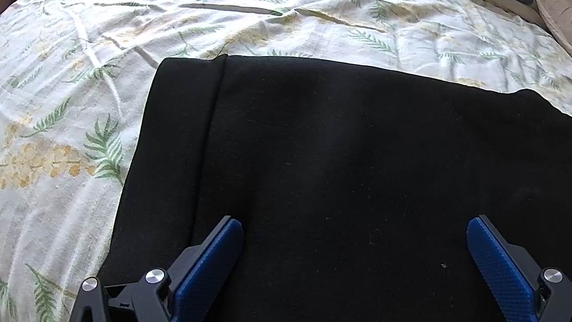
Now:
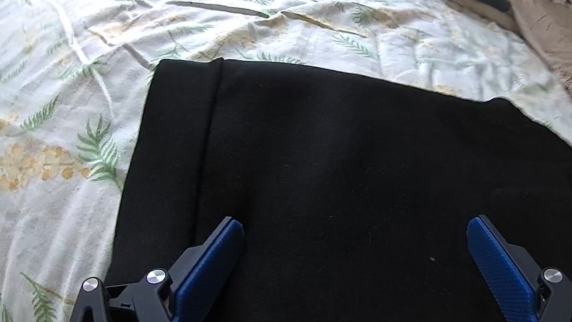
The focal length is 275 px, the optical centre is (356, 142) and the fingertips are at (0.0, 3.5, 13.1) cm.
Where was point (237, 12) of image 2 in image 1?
[250, 12]
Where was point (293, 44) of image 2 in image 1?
[306, 40]
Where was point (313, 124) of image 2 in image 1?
[318, 119]
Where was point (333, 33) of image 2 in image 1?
[349, 28]
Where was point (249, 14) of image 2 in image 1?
[262, 13]
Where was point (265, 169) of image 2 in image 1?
[263, 169]
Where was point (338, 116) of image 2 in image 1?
[345, 110]
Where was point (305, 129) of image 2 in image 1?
[309, 125]
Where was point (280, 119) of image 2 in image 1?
[282, 114]
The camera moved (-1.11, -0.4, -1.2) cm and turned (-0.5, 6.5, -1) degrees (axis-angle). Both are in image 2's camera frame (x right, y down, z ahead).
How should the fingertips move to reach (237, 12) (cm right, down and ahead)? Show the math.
In image 1: (250, 12)
Lens distortion: too large to triangulate
Depth by eye: about 24.3 cm
Right of the camera: about -12.3 cm
Down from the camera: about -13.4 cm
Offset = (right, down, depth) - fingertips = (-12.3, -13.4, 24.3) - (0.0, 3.5, 13.1) = (-12.3, -16.9, 11.2) cm
Between the fingers? no
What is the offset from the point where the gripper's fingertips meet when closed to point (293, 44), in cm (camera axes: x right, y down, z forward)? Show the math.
In image 1: (306, 40)
Lens distortion: small
Corrected for the turn = (306, 40) rotated by (0.5, -6.5, 1) degrees = (275, 33)
Disparity in x = 275 - 293 = -18 px
Pixels from centre = 275 - 356 = -81 px
Depth = (focal length * move right - pixels from centre * move ahead) / disparity = (275 * (-1.11) - (-81) * (-1.2)) / (-18) = (-305.25 - 97.2) / (-18) = -402.45 / (-18) = 22.4 cm
Right of the camera: about -5.5 cm
Down from the camera: about -8.4 cm
Offset = (right, down, depth) - fingertips = (-5.5, -8.4, 22.4) - (0.0, 3.5, 13.1) = (-5.5, -11.9, 9.3) cm
Between the fingers? no
